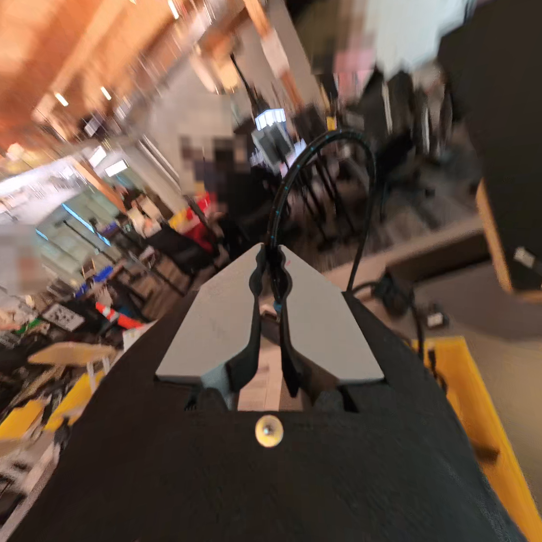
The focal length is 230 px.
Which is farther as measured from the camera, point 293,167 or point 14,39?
point 14,39

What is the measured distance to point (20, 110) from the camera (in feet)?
11.978

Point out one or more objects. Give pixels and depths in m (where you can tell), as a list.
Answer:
- yellow bin (474,411): 0.365 m
- dark small box (393,291): 0.584 m
- black HDMI cable (297,168)

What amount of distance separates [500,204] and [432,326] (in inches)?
10.91

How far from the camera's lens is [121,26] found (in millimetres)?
3791

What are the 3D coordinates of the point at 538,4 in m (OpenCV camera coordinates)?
(0.385, -0.382, 0.330)

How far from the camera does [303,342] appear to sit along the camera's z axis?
0.245 ft

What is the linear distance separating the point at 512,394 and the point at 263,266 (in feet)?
1.710

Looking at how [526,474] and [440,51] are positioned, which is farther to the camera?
[440,51]

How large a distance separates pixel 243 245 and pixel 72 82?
4.892m

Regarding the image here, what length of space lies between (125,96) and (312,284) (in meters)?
6.738

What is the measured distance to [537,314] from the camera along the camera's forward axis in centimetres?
43.9

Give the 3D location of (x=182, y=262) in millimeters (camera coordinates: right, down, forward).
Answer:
(-1008, -100, 2660)

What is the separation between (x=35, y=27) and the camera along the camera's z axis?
2894mm

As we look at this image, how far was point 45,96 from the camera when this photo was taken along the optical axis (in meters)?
3.488

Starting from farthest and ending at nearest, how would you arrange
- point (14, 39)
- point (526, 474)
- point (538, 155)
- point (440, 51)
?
point (14, 39)
point (440, 51)
point (538, 155)
point (526, 474)

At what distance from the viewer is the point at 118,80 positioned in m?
4.705

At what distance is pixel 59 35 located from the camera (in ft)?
9.919
